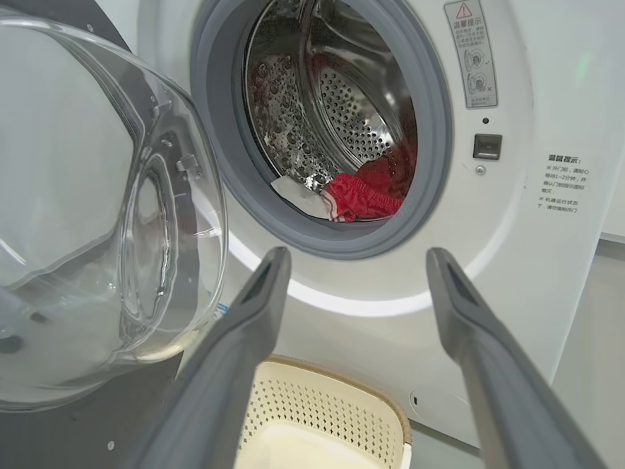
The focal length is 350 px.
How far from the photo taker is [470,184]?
0.296m

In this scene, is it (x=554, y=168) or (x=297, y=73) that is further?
(x=297, y=73)

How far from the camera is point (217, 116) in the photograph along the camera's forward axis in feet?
1.467

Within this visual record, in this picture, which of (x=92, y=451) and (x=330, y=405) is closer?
(x=92, y=451)

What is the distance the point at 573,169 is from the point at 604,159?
0.019m

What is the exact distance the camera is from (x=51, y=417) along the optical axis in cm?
23.9

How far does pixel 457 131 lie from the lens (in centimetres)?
28.1

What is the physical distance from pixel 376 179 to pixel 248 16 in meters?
0.394

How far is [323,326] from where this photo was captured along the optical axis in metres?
0.493

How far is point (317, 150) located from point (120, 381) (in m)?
0.556

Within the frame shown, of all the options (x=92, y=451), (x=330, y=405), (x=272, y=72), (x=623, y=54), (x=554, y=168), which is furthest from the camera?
(x=272, y=72)

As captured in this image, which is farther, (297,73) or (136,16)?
(297,73)

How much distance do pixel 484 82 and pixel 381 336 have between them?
306 millimetres

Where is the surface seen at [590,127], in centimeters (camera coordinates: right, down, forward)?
(18.3, -7.2, 21.6)

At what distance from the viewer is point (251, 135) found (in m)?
0.513

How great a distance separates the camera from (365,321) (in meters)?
0.436

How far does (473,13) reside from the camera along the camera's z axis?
237 mm

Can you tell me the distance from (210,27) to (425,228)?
29.7cm

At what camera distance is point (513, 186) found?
0.272m

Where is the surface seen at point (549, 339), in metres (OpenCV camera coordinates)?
(0.227, 0.100, 0.309)

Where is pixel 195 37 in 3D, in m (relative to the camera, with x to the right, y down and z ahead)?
(-0.123, -0.209, 0.389)

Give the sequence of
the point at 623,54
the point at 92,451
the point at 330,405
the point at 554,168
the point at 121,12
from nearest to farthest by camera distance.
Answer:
the point at 623,54, the point at 554,168, the point at 92,451, the point at 121,12, the point at 330,405

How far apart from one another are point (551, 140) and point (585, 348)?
556 millimetres
